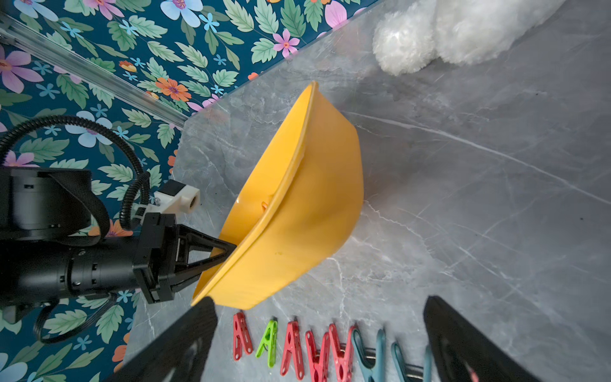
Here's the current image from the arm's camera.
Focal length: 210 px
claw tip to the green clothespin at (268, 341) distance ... 25.0 centimeters.
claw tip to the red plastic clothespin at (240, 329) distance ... 28.8 centimeters.
